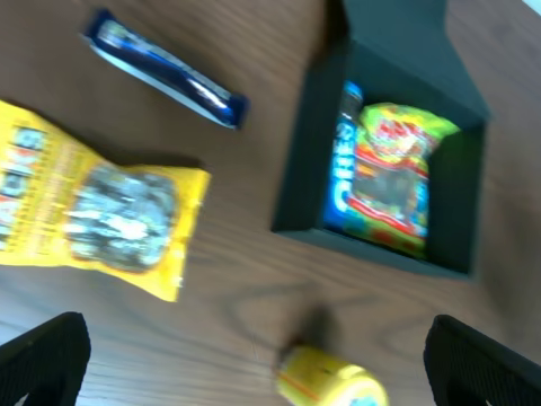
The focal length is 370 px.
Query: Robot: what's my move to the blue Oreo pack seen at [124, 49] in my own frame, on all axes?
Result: 10.5 centimetres to the left, 5.5 centimetres up, 24.9 centimetres forward
